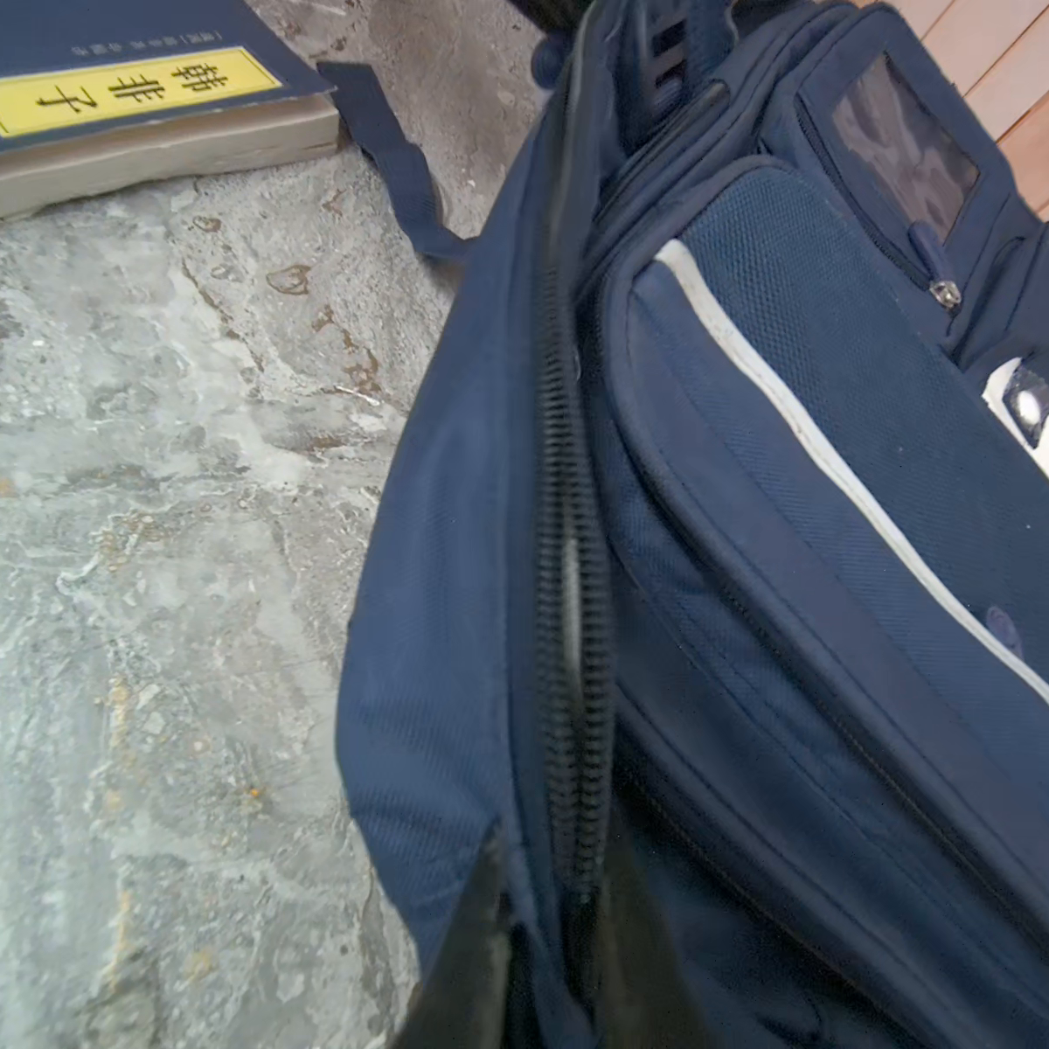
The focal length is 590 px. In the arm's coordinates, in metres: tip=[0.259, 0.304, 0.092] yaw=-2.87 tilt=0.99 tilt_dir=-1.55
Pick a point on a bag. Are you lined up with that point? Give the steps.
Bag: at (809, 730)
Going straight down, the gripper lands at: (442, 844)
Offset right in the image ≈ 0.061 m
Offset up in the image ≈ 0.019 m
Image right, in the arm's axes = (cos(yaw), sin(yaw)) = (cos(-2.87), sin(-2.87)) = (-0.963, -0.268)
Image up, in the arm's axes = (-sin(yaw), cos(yaw)) = (0.268, -0.963)
Move = offset right * image right + offset up * image up = 0.061 * (-0.963, -0.268) + 0.019 * (0.268, -0.963) = (-0.054, -0.035) m
Target = tip + move = (0.259, 0.304) + (-0.054, -0.035) = (0.205, 0.269) m
Length of the move = sqrt((-0.054)^2 + (-0.035)^2) = 0.064 m
Lined up (within 0.02 m)? 0.064 >= 0.02, so no
